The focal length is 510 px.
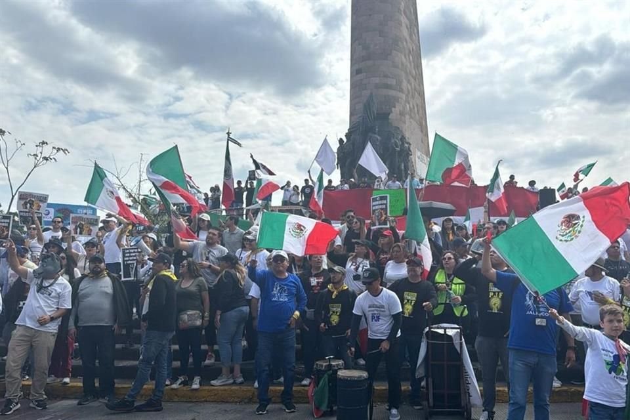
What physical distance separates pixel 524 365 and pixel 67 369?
6.30 m

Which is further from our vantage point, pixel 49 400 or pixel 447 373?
pixel 49 400

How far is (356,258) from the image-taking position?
7.73 m

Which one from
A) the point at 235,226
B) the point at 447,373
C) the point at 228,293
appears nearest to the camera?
the point at 447,373

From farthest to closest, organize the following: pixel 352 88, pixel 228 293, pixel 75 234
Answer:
pixel 352 88 → pixel 75 234 → pixel 228 293

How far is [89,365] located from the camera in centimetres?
692

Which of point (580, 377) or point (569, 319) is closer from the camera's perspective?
point (569, 319)

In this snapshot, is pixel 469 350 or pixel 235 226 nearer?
pixel 469 350

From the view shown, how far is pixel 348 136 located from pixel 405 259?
1863 centimetres

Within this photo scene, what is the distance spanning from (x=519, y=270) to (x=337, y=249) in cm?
416

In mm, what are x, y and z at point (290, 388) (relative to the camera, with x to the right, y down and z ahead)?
(-311, 2249, 6488)

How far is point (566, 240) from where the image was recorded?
14.8 ft

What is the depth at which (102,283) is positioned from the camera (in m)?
7.12

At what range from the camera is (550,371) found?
16.0ft

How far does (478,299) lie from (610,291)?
1747mm

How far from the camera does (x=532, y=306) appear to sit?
16.3 ft

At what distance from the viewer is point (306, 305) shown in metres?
7.32

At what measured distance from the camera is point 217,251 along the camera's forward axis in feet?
27.1

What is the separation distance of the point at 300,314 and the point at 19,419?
3691 mm

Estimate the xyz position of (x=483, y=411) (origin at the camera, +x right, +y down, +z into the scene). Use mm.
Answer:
(1865, 2227, 5672)

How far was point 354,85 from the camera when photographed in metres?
29.3

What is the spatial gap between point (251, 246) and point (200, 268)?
0.84m

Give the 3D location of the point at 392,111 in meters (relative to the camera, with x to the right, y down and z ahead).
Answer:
(4.34, -5.52, 28.72)
